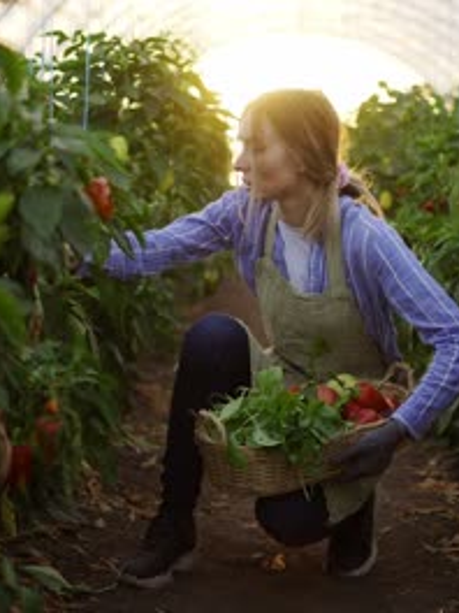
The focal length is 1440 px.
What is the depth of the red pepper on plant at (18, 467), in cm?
295.5
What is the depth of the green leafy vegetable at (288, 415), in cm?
332.4
